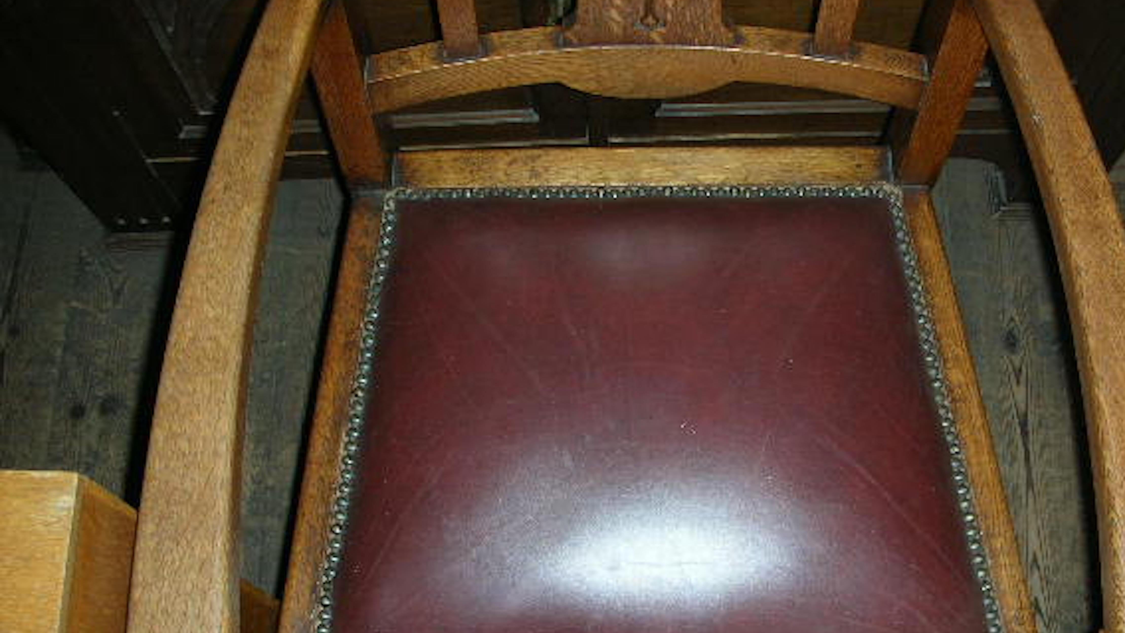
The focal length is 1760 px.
The Euclidean distance from the leather seat cushion @ x=652, y=455 to the wooden armrest @ x=212, y=437 measures 1 foot.
Judging by eye, the leather seat cushion is 4 feet from the camera.
The wooden armrest @ x=212, y=437 lies at roughly 3 feet from the camera.
